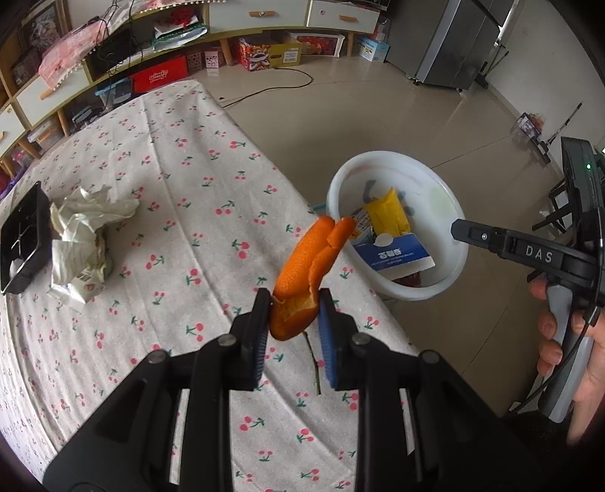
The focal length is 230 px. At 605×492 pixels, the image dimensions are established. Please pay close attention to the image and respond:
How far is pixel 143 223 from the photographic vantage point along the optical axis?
0.607ft

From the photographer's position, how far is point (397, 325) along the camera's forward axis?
0.583 feet

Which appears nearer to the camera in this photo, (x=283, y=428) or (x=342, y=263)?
(x=283, y=428)

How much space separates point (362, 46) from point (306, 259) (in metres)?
1.666

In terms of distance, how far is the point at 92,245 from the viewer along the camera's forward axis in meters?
0.134

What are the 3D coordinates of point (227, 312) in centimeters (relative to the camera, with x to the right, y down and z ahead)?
(-4.9, 5.6, 16.3)

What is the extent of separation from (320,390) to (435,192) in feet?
0.927

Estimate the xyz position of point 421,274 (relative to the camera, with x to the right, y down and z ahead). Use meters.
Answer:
(0.171, 0.048, 0.273)

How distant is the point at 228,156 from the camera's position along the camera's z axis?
23.3 cm

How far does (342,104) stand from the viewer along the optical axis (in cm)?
82.3

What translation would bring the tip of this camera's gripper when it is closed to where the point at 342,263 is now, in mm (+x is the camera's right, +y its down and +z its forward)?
(43, -13, 65)

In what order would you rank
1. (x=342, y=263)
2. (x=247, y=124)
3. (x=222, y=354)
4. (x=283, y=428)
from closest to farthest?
(x=222, y=354) < (x=283, y=428) < (x=342, y=263) < (x=247, y=124)

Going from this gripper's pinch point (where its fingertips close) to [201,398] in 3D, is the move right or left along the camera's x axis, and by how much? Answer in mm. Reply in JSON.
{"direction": "left", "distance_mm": 25}

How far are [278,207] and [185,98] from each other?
0.775 ft

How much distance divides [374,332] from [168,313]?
0.166m

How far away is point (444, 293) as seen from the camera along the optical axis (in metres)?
0.540

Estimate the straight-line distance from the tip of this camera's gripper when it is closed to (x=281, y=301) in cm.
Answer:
2.3

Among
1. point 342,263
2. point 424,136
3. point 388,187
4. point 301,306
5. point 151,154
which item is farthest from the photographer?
point 424,136

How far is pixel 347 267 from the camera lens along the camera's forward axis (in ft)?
0.639

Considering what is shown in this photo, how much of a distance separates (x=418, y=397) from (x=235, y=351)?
0.211 feet

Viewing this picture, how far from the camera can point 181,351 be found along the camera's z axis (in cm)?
14.6

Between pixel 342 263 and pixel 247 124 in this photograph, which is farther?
pixel 247 124

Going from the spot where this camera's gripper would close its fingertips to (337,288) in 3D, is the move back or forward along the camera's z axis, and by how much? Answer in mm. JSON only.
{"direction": "forward", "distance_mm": 56}

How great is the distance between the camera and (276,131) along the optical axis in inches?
27.67

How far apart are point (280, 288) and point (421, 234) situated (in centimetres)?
30.4

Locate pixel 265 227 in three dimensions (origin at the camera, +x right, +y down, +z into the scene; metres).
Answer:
(-0.023, -0.009, 0.201)

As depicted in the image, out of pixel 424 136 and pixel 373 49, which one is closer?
pixel 424 136
